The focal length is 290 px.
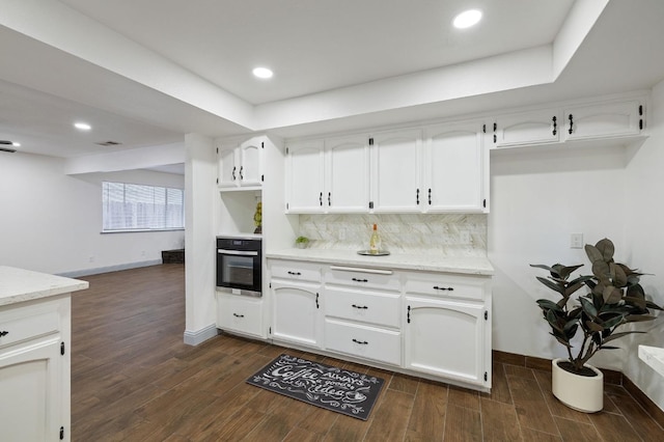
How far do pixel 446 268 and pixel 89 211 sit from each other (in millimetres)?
7542

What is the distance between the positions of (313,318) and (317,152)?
1.69 m

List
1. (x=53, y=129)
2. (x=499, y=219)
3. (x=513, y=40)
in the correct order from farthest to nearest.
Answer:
(x=53, y=129), (x=499, y=219), (x=513, y=40)

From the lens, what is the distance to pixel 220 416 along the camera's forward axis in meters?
1.98

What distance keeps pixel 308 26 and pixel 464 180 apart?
1.70m

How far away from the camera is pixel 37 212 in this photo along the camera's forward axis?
5.73m

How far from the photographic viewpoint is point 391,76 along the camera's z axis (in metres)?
2.41

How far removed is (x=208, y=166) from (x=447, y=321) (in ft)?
9.23

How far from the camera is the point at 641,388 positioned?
2078mm

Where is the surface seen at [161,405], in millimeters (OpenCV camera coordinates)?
(-1212, 1307, 2088)

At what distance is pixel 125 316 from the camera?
3.90 metres

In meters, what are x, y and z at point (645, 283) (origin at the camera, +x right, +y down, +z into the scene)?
(2.20, 0.44, 2.06)

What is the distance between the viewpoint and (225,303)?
10.7 feet

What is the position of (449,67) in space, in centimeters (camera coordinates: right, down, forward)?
(89, -116, 223)

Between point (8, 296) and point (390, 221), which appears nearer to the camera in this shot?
point (8, 296)

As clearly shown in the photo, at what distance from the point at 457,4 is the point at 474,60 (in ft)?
2.16

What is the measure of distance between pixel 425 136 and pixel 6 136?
19.5 ft

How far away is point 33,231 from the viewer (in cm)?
566

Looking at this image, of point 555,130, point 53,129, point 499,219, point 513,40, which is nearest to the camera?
point 513,40

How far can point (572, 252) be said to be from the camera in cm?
248

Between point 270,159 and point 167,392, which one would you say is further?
point 270,159

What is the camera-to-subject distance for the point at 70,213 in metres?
6.17
